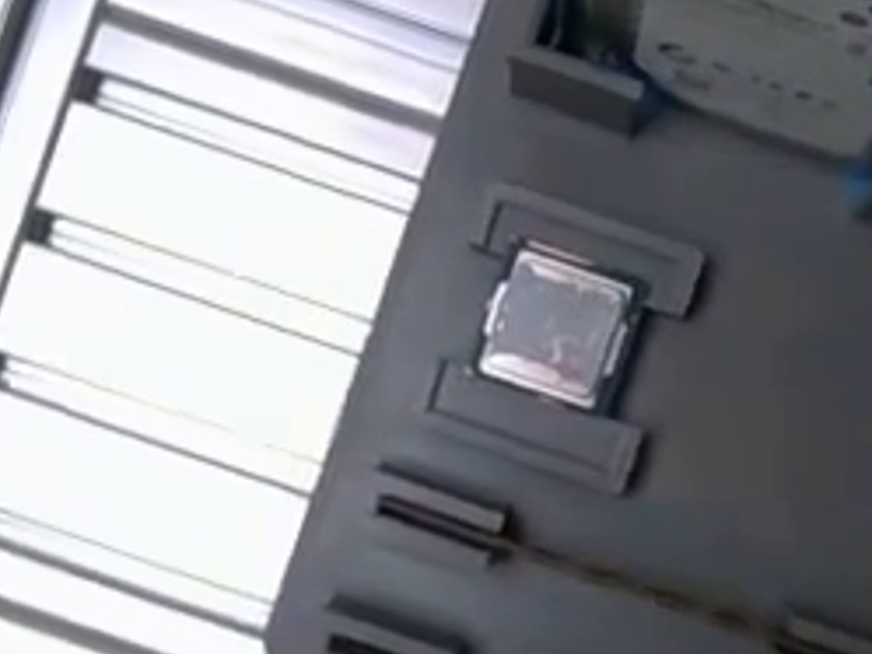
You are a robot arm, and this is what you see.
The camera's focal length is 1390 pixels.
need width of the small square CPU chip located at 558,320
Approx. 3.5 cm
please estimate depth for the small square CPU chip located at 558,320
Approx. 34.4 cm
